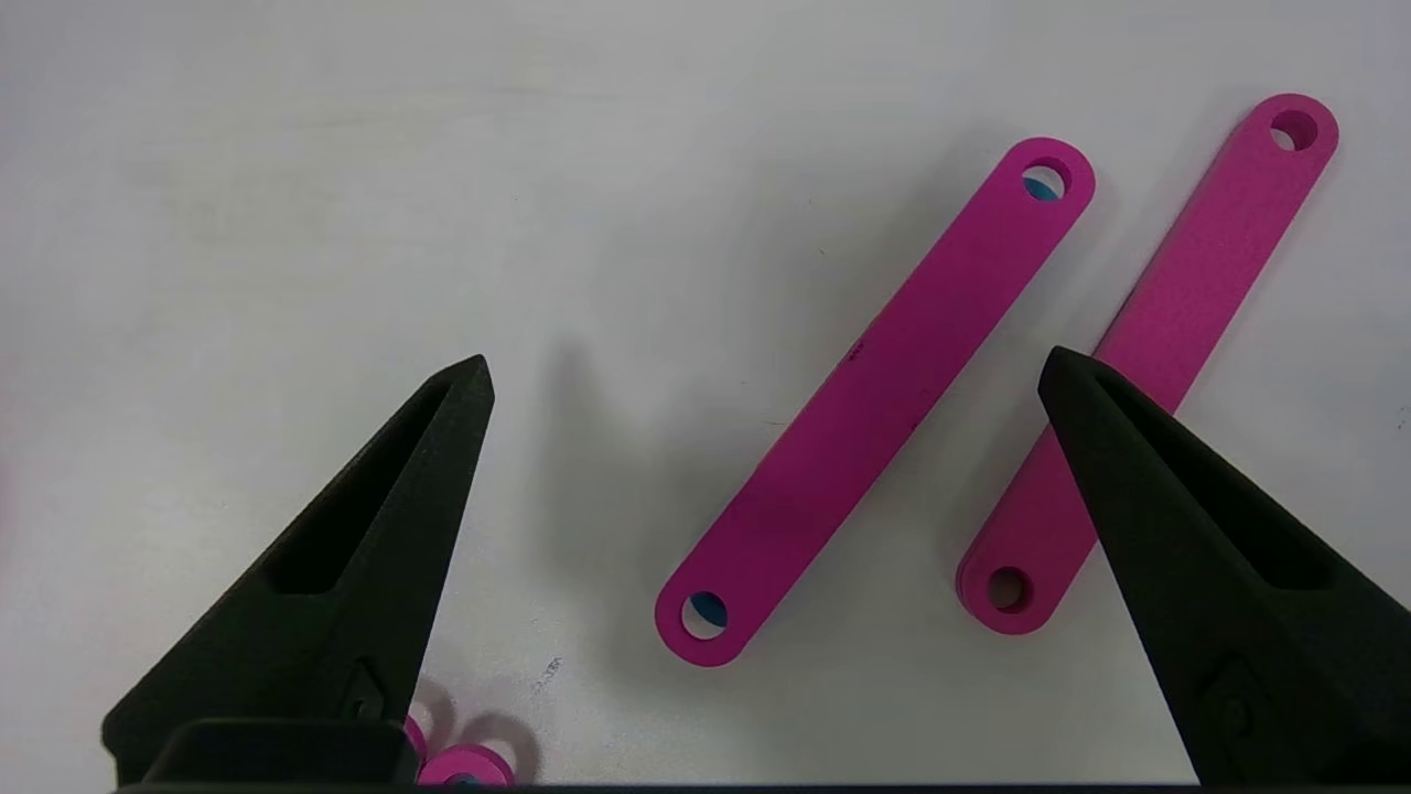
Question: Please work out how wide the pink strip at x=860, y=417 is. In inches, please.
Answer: 0.8 inches

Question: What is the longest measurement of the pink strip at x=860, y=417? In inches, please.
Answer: 5.1 inches

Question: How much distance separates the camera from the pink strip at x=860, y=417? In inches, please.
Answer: 5.6 inches

